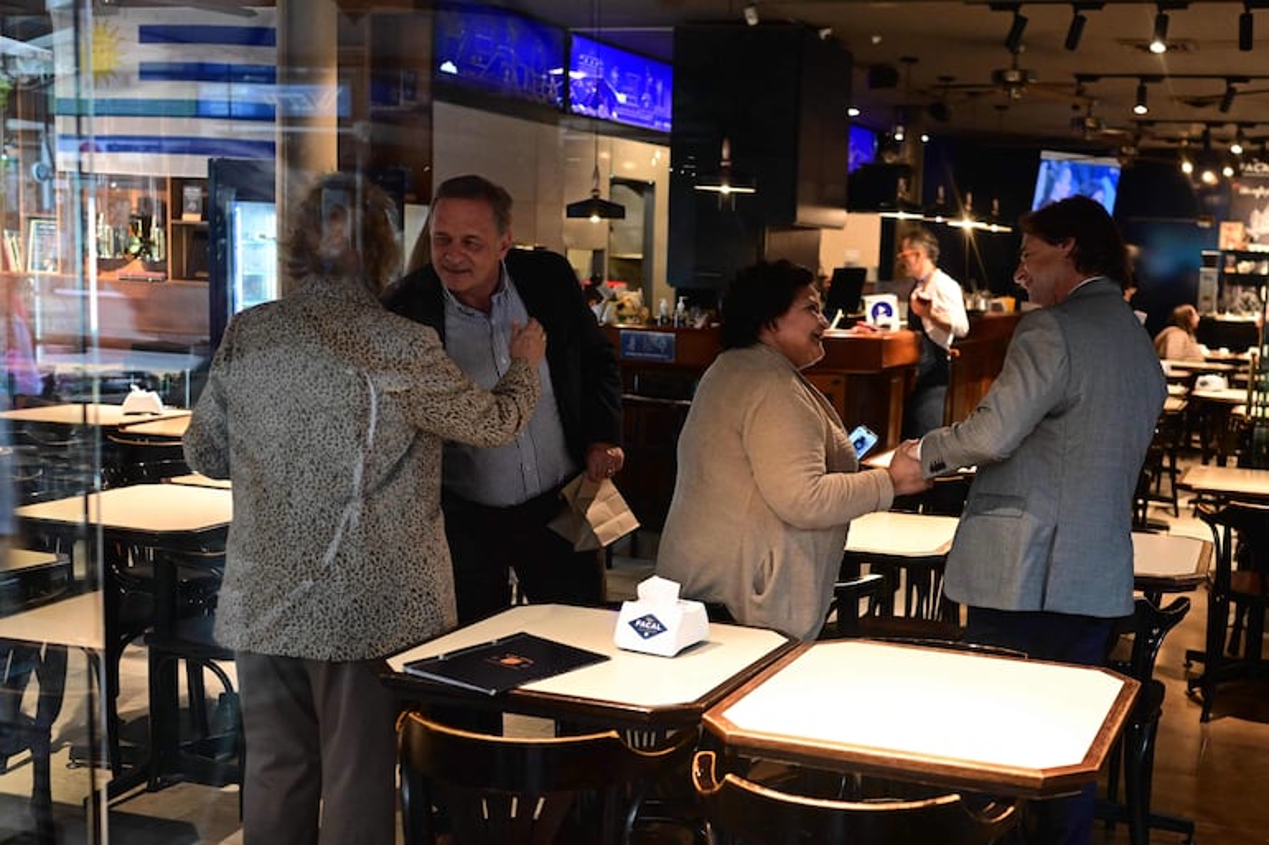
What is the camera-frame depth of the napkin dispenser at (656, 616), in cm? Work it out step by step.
Opposite edges: (615, 625), (709, 624)
Actual span parallel to the image plane ≈ 19.3 cm
Span in the image = √((709 - 615)² + (625 - 624)²) = 94 px
Focal length ≈ 1470 px
Depth = focal length · actual span / span in the image = 1470 · 19.3 / 94 = 301.8 cm
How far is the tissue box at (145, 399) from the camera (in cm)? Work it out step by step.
Opposite edges: (121, 407), (164, 407)
Actual span parallel to the image plane ≈ 13.4 cm
Span in the image = 164 - 121 = 43 px
Depth = focal length · actual span / span in the image = 1470 · 13.4 / 43 = 458.1 cm
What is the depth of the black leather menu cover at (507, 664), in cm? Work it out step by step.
Opposite edges: (404, 671), (609, 659)
Actual span parallel to the image plane ≈ 40.1 cm
Span in the image = √((609 - 404)² + (671 - 659)²) = 205 px
Depth = focal length · actual span / span in the image = 1470 · 40.1 / 205 = 287.5 cm
